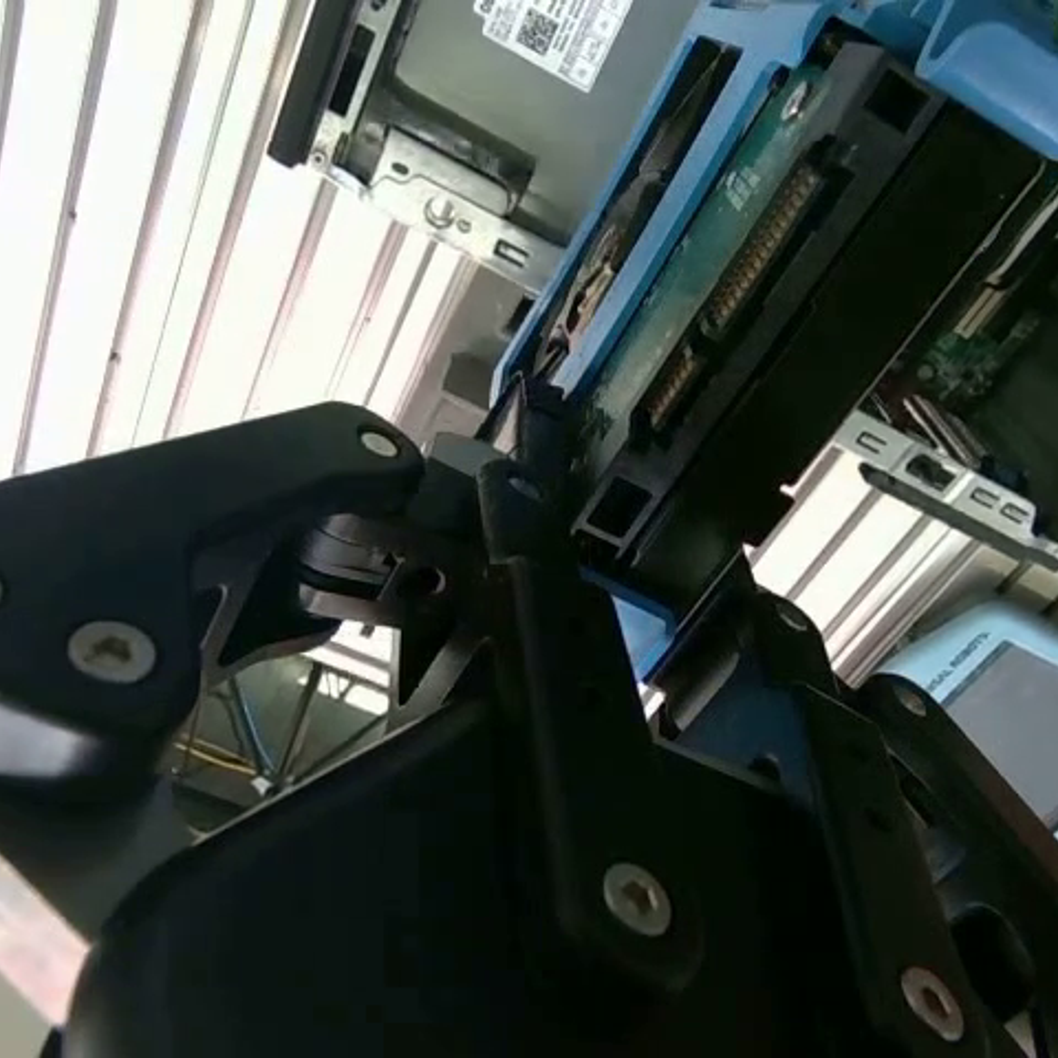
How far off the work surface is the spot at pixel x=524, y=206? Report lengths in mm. 160
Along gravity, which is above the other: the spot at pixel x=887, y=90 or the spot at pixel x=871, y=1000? spot at pixel x=871, y=1000
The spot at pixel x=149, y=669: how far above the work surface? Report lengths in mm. 416
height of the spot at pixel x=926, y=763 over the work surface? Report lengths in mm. 388
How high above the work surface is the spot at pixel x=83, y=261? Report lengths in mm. 0
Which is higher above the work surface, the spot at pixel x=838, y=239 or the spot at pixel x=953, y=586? spot at pixel x=838, y=239
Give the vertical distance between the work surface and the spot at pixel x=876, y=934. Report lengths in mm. 423
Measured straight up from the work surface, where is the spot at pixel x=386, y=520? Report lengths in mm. 375
